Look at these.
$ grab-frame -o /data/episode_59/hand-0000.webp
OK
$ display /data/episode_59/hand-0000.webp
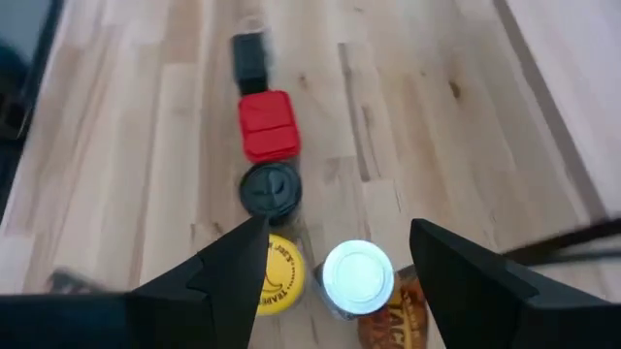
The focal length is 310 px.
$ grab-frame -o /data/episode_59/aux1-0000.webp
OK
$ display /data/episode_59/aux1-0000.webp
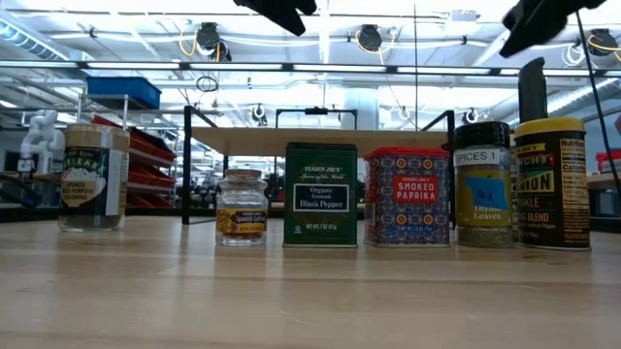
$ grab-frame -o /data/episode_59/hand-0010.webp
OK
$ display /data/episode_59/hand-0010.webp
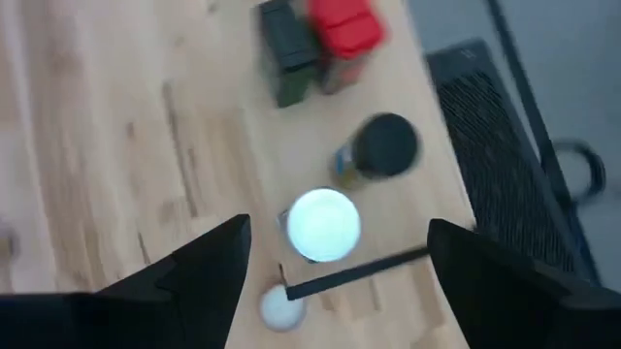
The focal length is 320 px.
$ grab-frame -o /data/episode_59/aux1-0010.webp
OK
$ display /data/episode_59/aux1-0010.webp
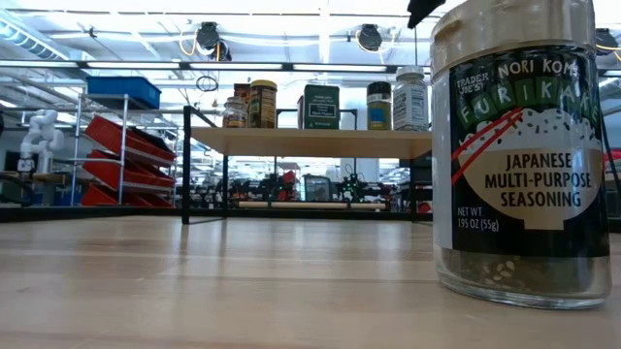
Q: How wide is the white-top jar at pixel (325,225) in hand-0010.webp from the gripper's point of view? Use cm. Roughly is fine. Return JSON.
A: {"answer_cm": 5}
